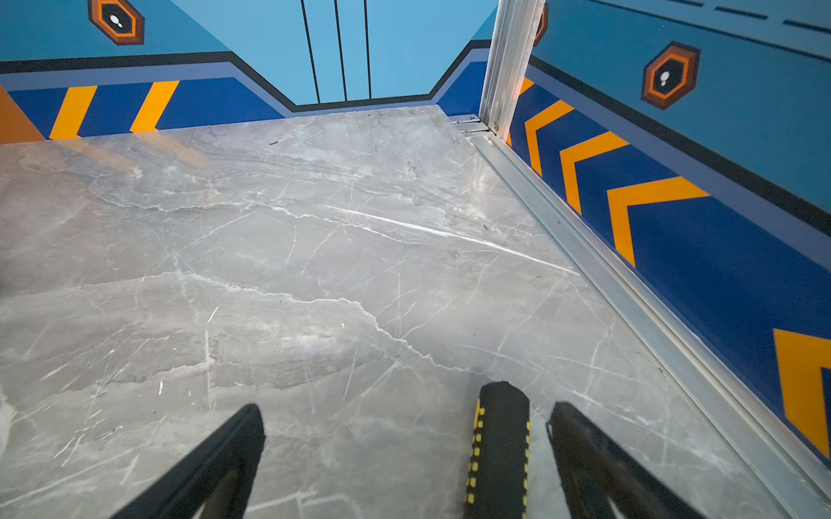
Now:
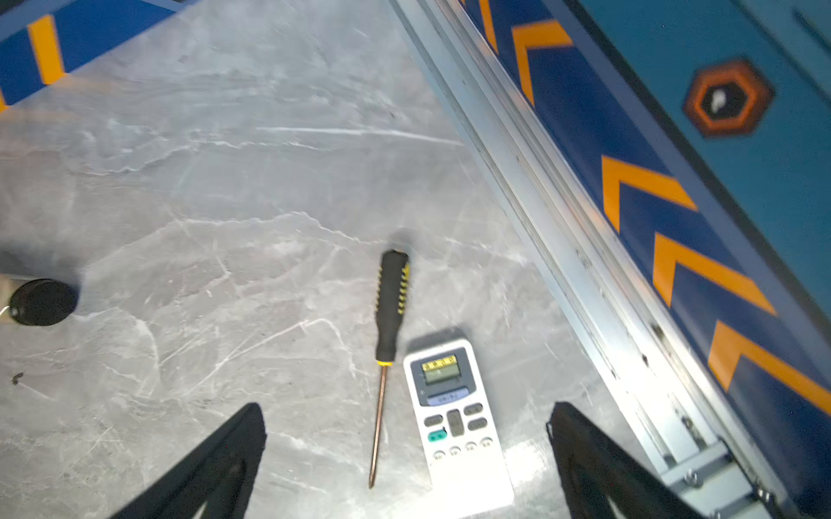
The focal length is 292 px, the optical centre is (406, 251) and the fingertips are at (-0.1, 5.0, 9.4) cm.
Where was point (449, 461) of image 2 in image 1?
out of view
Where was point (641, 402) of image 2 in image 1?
out of view
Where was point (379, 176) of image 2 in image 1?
[467, 283]
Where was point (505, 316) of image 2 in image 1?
out of view
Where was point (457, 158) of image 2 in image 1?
[572, 287]
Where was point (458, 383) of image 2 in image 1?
out of view
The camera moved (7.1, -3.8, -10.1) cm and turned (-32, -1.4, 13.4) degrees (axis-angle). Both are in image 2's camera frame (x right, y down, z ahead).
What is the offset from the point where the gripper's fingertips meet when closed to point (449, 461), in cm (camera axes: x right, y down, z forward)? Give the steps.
In image 1: out of view, so can't triangulate
Estimated depth ≈ 23.6 cm
Right of the camera ≈ 3.5 cm
Down from the camera ≈ 16.0 cm
From the fingertips = (right, down, depth) - fingertips = (3.5, 16.0, 23.6) - (-0.1, 5.0, 9.4) = (3.6, 11.0, 14.2) cm
Is that point where the fingertips would close? no
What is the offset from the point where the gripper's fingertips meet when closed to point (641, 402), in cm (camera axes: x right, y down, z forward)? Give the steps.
In image 1: out of view, so can't triangulate
Estimated depth ≈ 24.8 cm
Right of the camera ≈ 20.1 cm
Down from the camera ≈ 12.1 cm
From the fingertips = (right, down, depth) - fingertips = (20.1, 12.1, 24.8) - (-0.1, 5.0, 9.4) = (20.2, 7.1, 15.4) cm
Is that point where the fingertips would close? no
